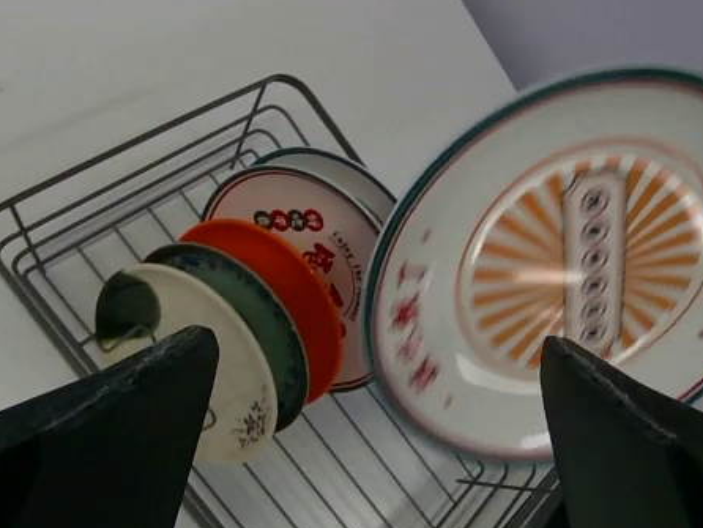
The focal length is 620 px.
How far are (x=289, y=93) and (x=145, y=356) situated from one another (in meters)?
0.503

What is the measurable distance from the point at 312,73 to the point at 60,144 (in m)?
0.243

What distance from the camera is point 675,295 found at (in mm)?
231

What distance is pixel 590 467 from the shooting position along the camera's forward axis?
0.107 m

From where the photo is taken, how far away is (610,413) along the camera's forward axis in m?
0.096

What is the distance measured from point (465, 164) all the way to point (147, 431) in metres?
0.119

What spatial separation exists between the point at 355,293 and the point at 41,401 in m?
0.309

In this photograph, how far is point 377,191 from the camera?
41.2 cm

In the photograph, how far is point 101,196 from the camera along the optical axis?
48.3 cm

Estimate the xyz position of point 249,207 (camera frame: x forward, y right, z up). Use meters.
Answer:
(0.424, -0.068, 0.038)

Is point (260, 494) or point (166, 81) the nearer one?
point (260, 494)

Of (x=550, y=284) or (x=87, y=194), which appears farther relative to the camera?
(x=87, y=194)

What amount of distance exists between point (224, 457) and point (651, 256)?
0.304 m

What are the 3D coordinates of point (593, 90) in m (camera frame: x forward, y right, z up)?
(0.183, 0.073, 0.052)

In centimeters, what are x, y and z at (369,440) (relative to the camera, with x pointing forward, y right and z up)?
(53.5, 1.6, -15.2)

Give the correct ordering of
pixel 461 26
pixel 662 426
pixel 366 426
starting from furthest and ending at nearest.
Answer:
pixel 461 26 > pixel 366 426 > pixel 662 426

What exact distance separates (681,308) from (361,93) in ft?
1.510

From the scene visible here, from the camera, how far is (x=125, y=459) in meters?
0.108

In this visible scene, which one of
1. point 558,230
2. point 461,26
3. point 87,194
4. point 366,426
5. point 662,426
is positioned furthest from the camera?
point 461,26

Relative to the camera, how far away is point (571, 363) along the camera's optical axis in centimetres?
12.0

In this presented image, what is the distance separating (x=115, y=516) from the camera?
0.105 m

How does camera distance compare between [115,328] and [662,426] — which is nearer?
[662,426]

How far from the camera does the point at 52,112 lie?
1.599 feet
